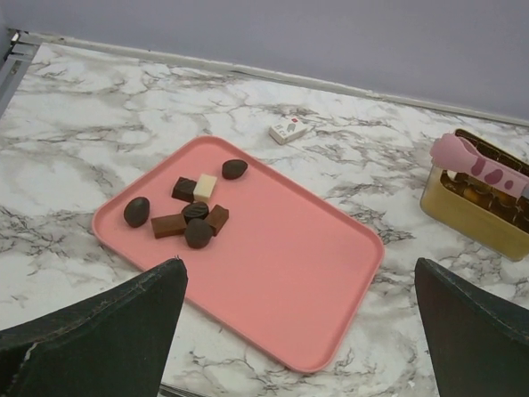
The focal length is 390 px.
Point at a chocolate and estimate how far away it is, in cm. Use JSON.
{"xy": [137, 208], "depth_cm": 43.0}
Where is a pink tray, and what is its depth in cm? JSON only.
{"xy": [281, 275], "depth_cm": 45.7}
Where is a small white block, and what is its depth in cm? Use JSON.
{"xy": [291, 128], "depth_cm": 60.9}
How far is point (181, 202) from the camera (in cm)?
47.8
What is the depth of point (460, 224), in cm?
58.8
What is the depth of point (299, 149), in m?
0.60
